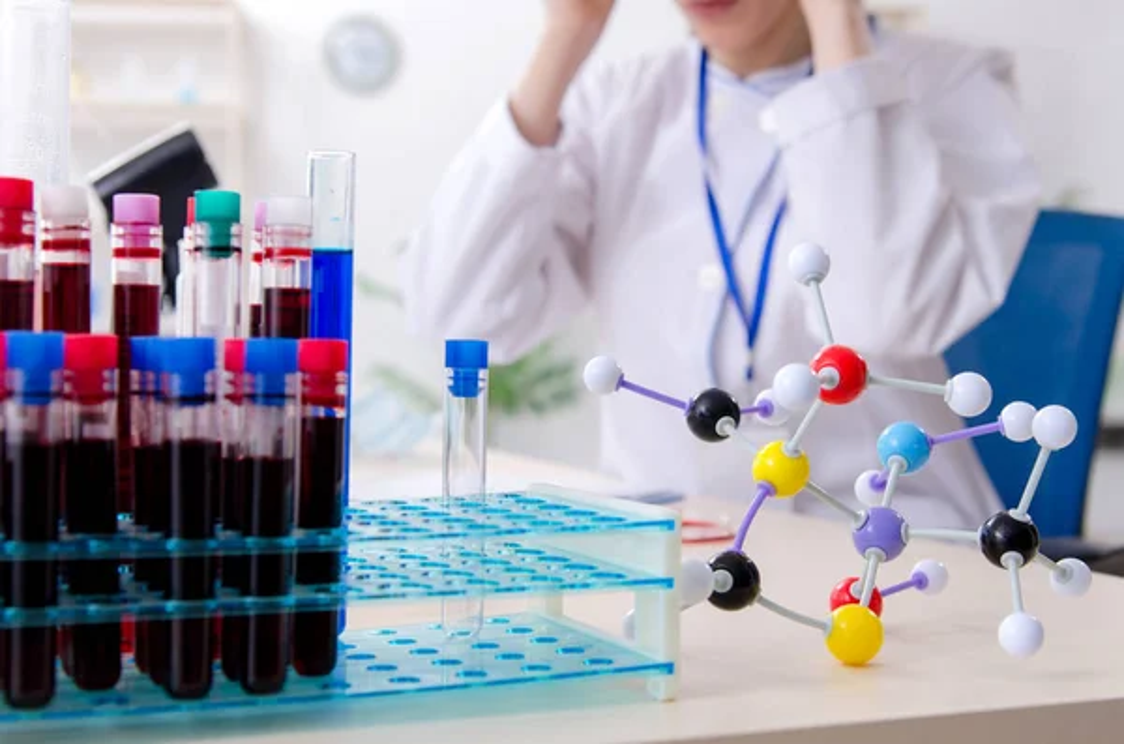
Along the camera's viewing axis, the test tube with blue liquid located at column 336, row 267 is 80 cm out.
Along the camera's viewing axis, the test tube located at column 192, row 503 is 73 cm out.
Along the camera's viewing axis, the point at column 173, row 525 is 73 cm out.
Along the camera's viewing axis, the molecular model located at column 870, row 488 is 87 cm out.
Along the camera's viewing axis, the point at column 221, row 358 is 74 cm out.
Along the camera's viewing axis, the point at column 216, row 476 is 74 cm out.
